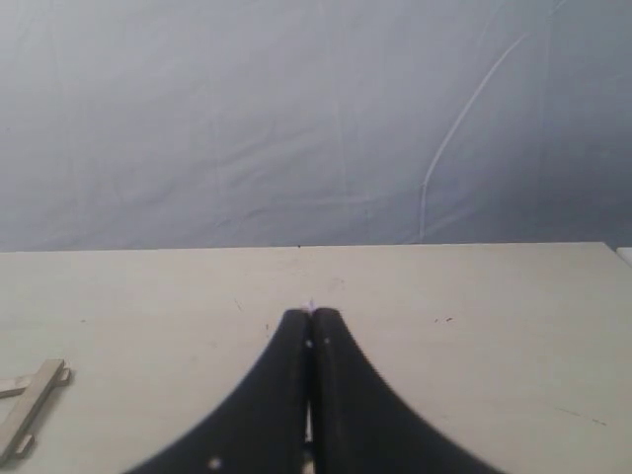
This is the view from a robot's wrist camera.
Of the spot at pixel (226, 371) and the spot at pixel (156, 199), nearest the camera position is the spot at pixel (226, 371).
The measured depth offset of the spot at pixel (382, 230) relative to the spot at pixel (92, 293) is 10 inches.
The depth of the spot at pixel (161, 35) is 30 inches.
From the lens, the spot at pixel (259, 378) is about 3 inches away.
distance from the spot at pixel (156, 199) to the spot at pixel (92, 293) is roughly 11 inches
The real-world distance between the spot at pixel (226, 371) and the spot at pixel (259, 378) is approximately 16 inches.
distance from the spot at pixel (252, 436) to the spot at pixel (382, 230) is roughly 32 inches
